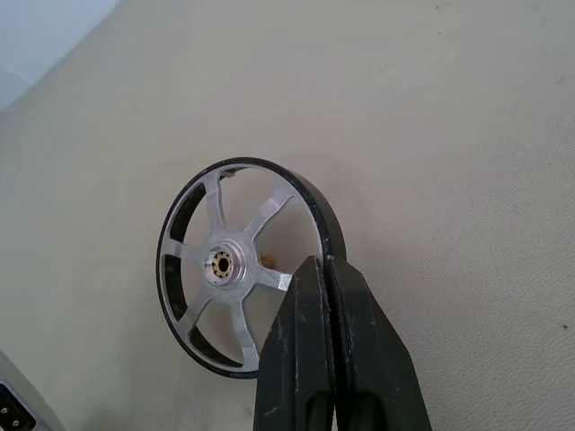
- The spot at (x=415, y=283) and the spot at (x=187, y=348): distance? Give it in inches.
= 3.2
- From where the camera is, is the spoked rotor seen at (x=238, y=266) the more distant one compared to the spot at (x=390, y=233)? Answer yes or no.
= No
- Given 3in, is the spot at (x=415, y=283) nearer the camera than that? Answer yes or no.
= No
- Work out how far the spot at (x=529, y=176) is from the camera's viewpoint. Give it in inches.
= 4.8
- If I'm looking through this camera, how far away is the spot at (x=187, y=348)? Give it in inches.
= 4.7
